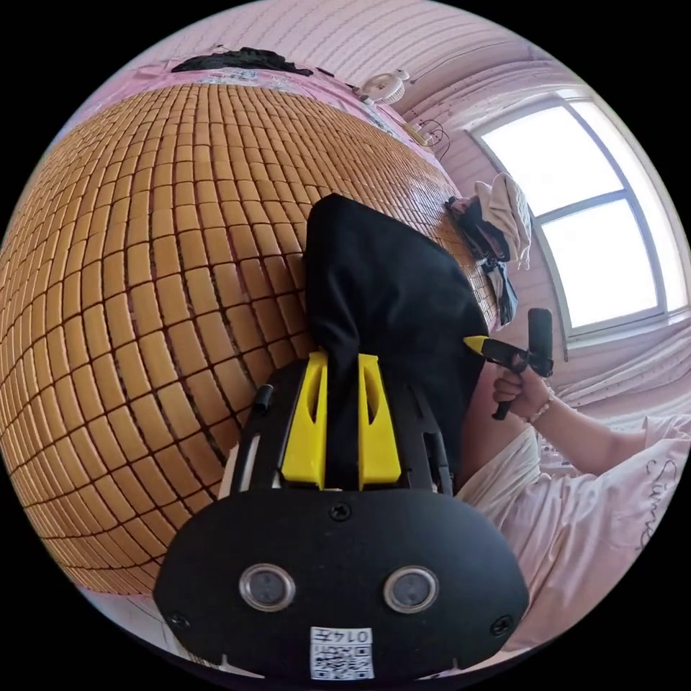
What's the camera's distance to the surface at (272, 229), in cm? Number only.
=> 23.2
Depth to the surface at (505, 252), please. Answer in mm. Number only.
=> 635
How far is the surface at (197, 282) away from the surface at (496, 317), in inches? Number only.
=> 44.8
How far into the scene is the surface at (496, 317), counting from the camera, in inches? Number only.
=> 33.6
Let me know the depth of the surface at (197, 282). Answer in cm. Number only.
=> 17.0
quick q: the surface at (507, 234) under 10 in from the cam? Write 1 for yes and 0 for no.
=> 0
